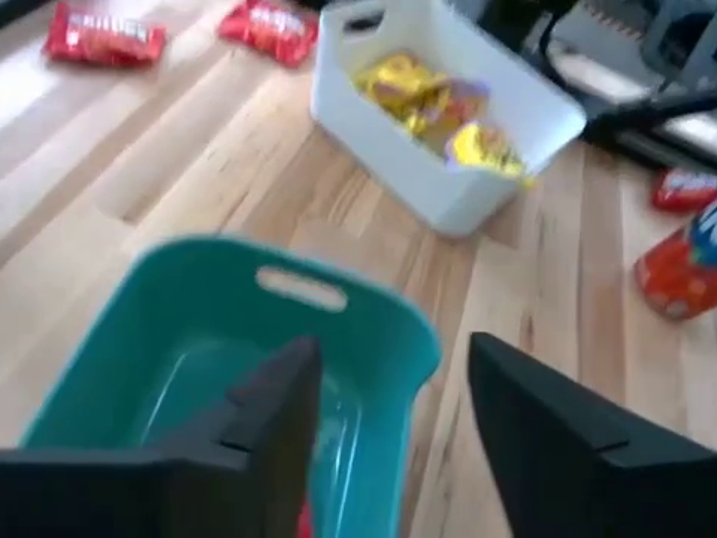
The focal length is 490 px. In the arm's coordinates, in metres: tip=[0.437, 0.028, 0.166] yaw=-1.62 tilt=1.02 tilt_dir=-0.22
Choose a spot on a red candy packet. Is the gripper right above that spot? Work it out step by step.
Red candy packet: pixel (91, 38)
Where the gripper would land: (284, 513)
Error right in the picture ≈ -0.186 m
Error up in the picture ≈ 0.322 m
Picture right, in the arm's axes = (cos(yaw), sin(yaw)) = (cos(-1.62), sin(-1.62)) = (-0.049, -0.999)
Picture up, in the arm's axes = (-sin(yaw), cos(yaw)) = (0.999, -0.049)
Move = error right × picture right + error up × picture up = -0.186 × (-0.049, -0.999) + 0.322 × (0.999, -0.049) = (0.331, 0.170) m
Goal = tip + move = (0.437, 0.028) + (0.331, 0.170) = (0.768, 0.198) m
Length of the move = √(0.331² + 0.170²) = 0.372 m
Lined up (within 0.02 m)? 0.372 ≥ 0.02, so no
